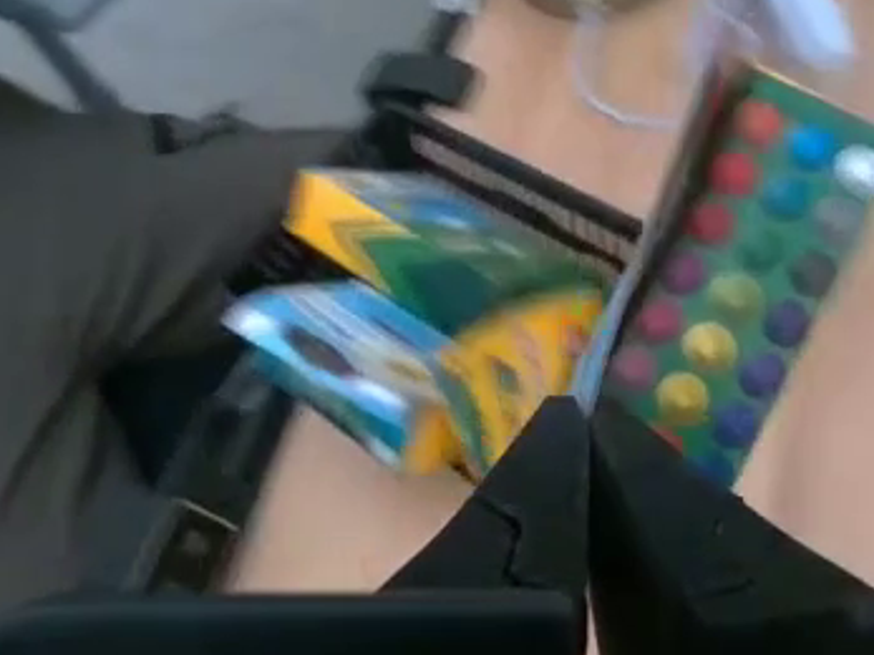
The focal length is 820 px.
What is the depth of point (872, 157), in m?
0.115
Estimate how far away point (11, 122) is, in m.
0.742
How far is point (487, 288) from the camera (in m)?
0.279
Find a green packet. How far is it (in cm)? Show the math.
Pixel: (749, 263)
Opposite edges: (651, 216), (823, 307)
Span in pixels = sqrt((823 - 651)**2 + (307 - 216)**2) = 195 px
Real span ~ 2.8 cm
Distance = focal length * real span / span in pixels = 820 * 2.8 / 195 = 11.8 cm
